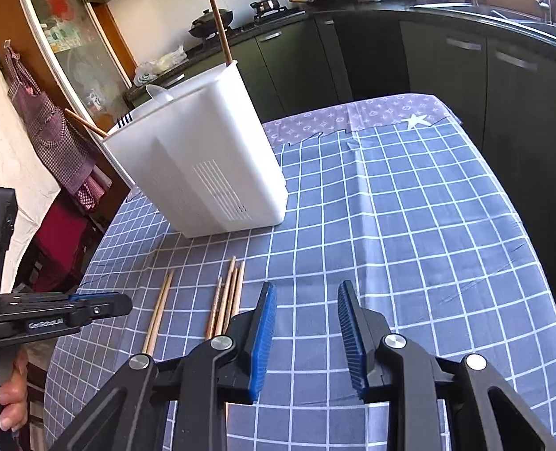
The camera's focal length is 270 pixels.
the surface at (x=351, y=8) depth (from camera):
38.3 in
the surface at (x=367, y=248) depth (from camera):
8.7 in
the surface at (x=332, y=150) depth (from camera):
13.1 in
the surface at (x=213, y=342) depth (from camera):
3.1 in
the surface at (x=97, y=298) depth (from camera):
7.1 in
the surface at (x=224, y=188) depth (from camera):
9.6 in
